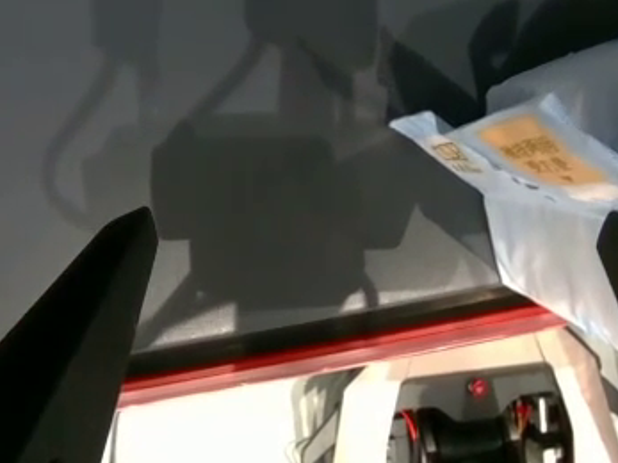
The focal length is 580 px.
Prompt: What's the camera depth reading for the surface at (382, 64)? Reply in plain English.
Response: 7.7 in or so.

Prompt: how far away is the surface at (186, 292) from the camera in this shot
Reply in plain English.
Response: Close to 7.8 in.

Prompt: Where along the depth axis is the surface at (171, 91), counting from the camera? Reply in plain English.
Response: That's 7.7 in.

Prompt: Tell me: the surface at (529, 145) or the surface at (490, 170), which is nearer the camera? Reply in plain English.
Response: The surface at (529, 145) is closest.

Prompt: Any idea how far the surface at (294, 184) is from the surface at (186, 292)? Reply in plain English.
Response: My estimate is 2.0 in.

